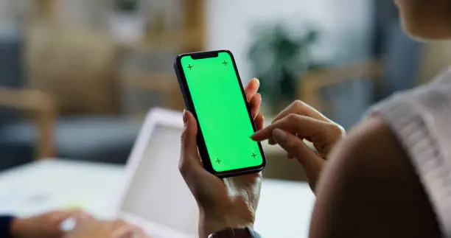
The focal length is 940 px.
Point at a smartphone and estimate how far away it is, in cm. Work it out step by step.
Location: (219, 113)
Edges: (197, 53), (242, 174)
Size in the image = sqrt((242 - 197)^2 + (174 - 53)^2) = 129 px
Physical size ≈ 15.1 cm
Distance = focal length * physical size / size in the image = 940 * 15.1 / 129 = 110.0 cm
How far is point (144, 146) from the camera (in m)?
1.523
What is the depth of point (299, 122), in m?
1.024
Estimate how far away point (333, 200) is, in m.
0.785
